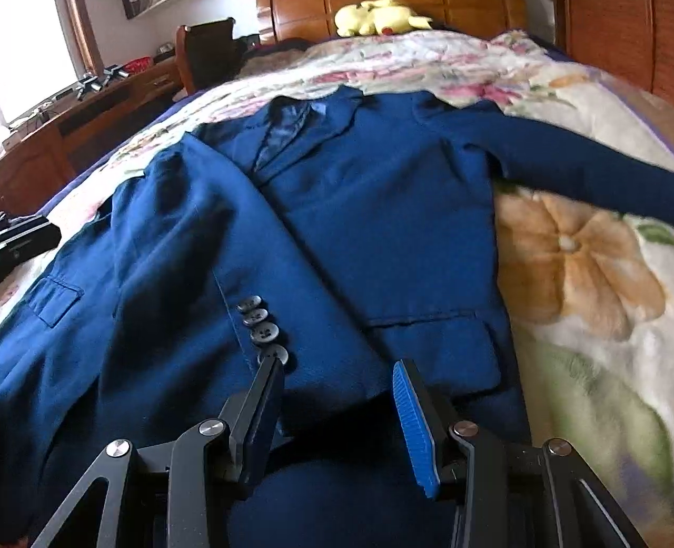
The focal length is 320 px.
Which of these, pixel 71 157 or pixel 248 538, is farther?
pixel 71 157

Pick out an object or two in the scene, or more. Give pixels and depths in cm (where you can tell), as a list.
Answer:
- yellow plush toy (378,15): 119.9 cm
- desk (51,136)
- lowest cuff button (265,331): 15.8 cm

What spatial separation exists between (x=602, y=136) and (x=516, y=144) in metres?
0.24

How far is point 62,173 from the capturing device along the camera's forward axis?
3.028 ft

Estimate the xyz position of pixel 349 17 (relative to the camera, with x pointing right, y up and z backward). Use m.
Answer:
(0.061, 1.203, -1.232)

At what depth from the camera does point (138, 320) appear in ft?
0.54

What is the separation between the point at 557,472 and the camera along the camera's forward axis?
0.05 m

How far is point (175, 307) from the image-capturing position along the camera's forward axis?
178 millimetres

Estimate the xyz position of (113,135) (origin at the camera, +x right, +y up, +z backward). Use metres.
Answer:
(-1.033, 0.658, -1.209)

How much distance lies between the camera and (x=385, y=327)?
15.6 centimetres

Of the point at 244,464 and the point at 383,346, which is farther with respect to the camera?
the point at 383,346

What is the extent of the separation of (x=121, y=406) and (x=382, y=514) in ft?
0.43

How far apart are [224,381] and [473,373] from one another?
112 mm

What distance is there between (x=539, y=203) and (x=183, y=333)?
10.17 inches

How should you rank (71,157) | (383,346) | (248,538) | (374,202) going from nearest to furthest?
1. (248,538)
2. (383,346)
3. (374,202)
4. (71,157)

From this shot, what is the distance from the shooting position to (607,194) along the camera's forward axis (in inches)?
7.84

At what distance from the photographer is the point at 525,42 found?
963 mm

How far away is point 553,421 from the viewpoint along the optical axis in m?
0.11
